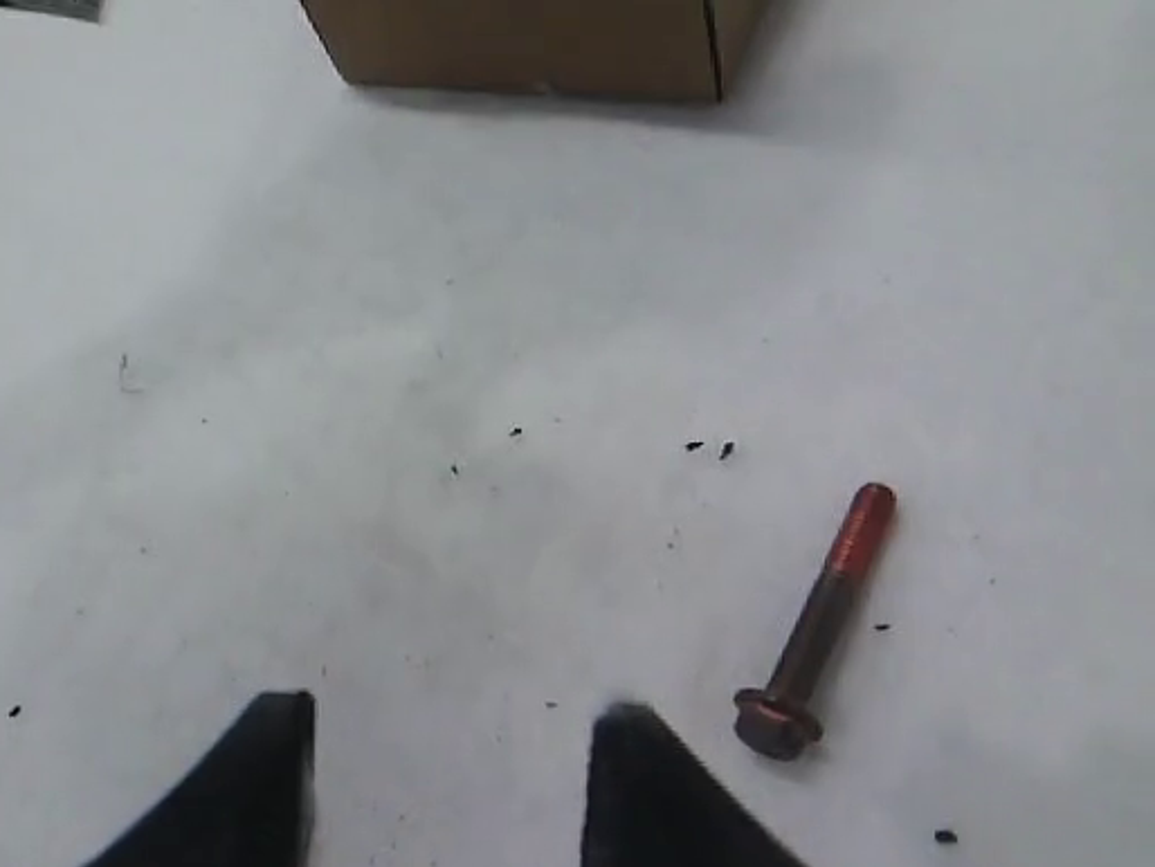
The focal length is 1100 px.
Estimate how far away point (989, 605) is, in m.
0.261
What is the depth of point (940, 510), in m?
0.274
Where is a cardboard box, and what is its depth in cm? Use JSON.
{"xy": [648, 50], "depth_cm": 34.0}
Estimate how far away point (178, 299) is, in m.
0.394
